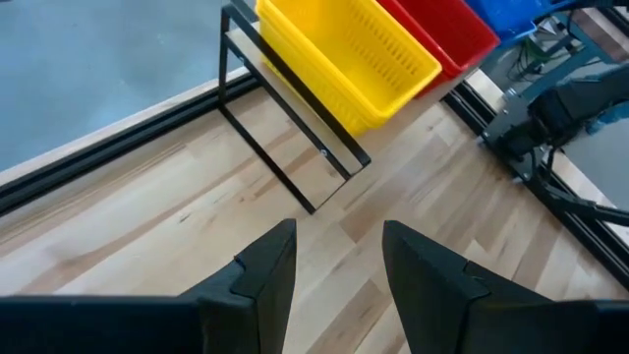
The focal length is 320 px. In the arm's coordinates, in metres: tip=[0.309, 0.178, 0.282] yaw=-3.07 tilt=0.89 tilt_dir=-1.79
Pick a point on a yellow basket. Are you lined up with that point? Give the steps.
Yellow basket: at (361, 63)
Spot straight below the gripper: (237, 313)
Error right in the picture ~ 0.088 m
Error up in the picture ~ 0.255 m
Picture right, in the arm's axes = (cos(yaw), sin(yaw)) = (cos(-3.07), sin(-3.07)) = (-0.997, -0.072)
Picture up, in the arm's axes = (-sin(yaw), cos(yaw)) = (0.072, -0.997)
Move = error right * picture right + error up * picture up = 0.088 * (-0.997, -0.072) + 0.255 * (0.072, -0.997) = (-0.069, -0.261) m
Target = tip + move = (0.309, 0.178) + (-0.069, -0.261) = (0.240, -0.083) m
Length of the move = sqrt((-0.069)**2 + (-0.261)**2) = 0.270 m
Lined up (within 0.02 m)? 0.270 >= 0.02, so no
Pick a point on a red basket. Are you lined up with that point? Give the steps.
Red basket: at (442, 23)
Spot straight below the gripper: (237, 313)
Error right in the picture ~ 0.215 m
Error up in the picture ~ 0.367 m
Picture right, in the arm's axes = (cos(yaw), sin(yaw)) = (cos(-3.07), sin(-3.07)) = (-0.997, -0.072)
Picture up, in the arm's axes = (-sin(yaw), cos(yaw)) = (0.072, -0.997)
Move = error right * picture right + error up * picture up = 0.215 * (-0.997, -0.072) + 0.367 * (0.072, -0.997) = (-0.188, -0.381) m
Target = tip + move = (0.309, 0.178) + (-0.188, -0.381) = (0.121, -0.203) m
Length of the move = sqrt((-0.188)**2 + (-0.381)**2) = 0.425 m
Lined up (within 0.02 m)? 0.425 >= 0.02, so no
